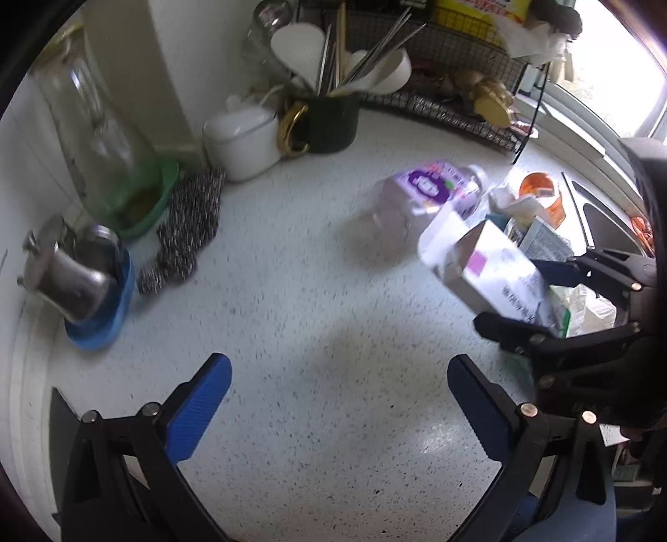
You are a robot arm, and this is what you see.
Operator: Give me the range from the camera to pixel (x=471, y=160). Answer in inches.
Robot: 12.9
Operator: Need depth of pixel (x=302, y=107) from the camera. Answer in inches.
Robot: 9.5
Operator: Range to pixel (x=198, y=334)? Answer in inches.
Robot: 8.4
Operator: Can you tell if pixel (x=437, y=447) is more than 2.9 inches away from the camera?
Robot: yes
